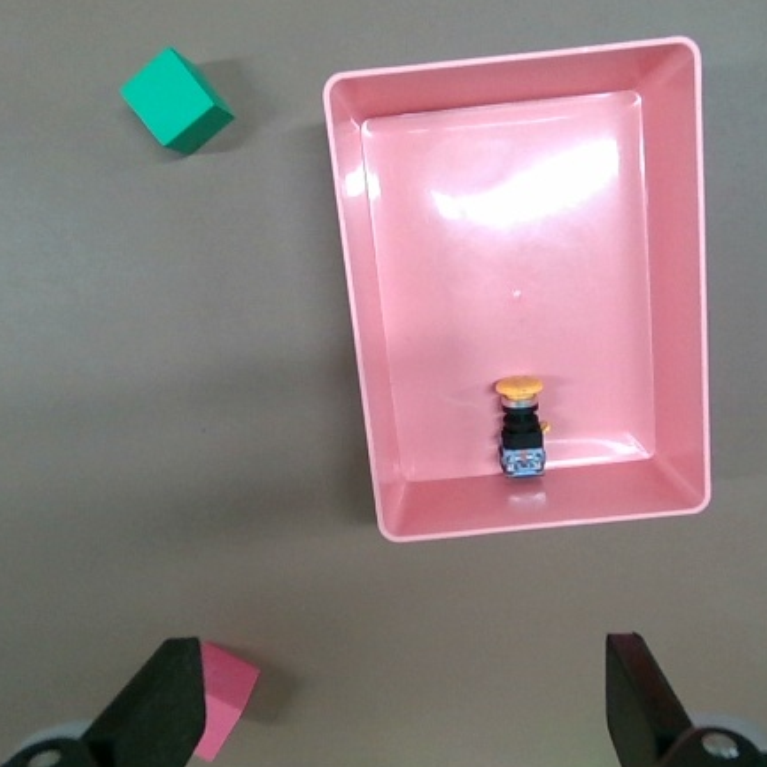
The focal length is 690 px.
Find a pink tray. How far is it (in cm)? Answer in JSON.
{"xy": [519, 193], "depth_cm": 53.8}
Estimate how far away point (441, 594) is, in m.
0.616
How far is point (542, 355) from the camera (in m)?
0.567
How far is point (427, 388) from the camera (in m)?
0.574
